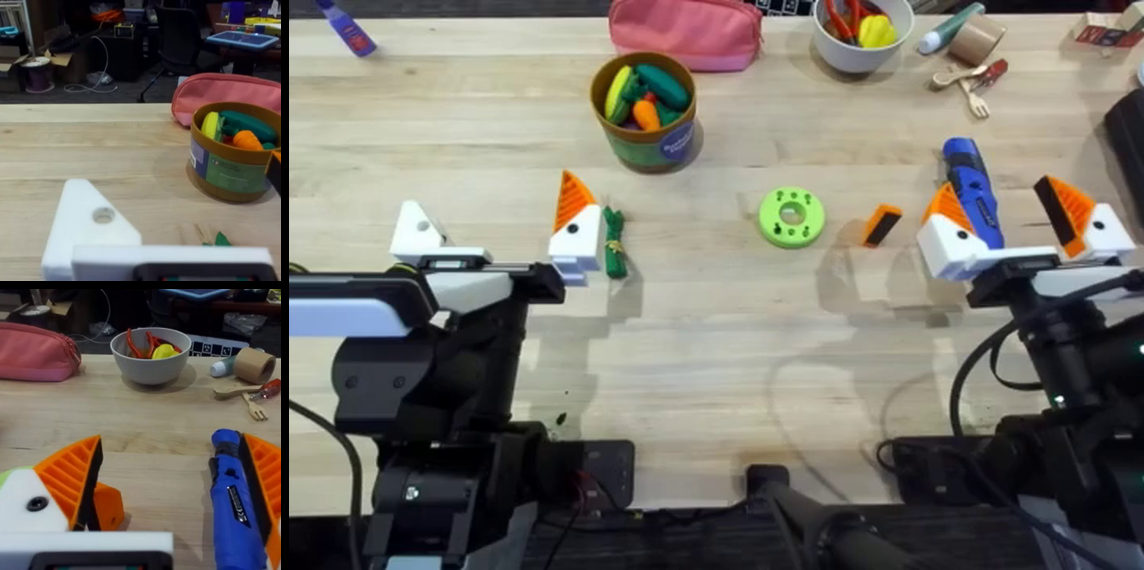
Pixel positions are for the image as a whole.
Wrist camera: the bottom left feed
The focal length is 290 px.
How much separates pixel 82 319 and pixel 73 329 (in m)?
0.151

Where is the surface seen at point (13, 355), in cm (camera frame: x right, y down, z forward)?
(-24.1, -14.3, 56.9)

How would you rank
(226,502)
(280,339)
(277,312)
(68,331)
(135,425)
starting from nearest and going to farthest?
(226,502)
(135,425)
(277,312)
(280,339)
(68,331)

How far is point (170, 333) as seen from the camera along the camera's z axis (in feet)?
1.891

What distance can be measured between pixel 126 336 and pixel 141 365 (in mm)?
112

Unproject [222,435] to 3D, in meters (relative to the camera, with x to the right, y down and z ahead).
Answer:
(0.109, 0.008, 0.372)

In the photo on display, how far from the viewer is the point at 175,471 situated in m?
0.376

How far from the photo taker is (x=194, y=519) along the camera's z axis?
32.0 cm

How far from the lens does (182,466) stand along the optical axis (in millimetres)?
381

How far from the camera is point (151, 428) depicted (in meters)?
0.446

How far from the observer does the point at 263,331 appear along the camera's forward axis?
2946 millimetres

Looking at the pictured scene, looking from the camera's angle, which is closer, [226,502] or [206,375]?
[226,502]

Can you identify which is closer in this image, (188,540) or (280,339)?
(188,540)

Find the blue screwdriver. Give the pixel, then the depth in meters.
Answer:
[234,500], 0.284 meters

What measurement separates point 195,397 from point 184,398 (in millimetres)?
21

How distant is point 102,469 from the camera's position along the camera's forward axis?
38.7 centimetres

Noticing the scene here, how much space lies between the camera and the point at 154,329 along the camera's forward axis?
22.97 inches

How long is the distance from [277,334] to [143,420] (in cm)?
297.8
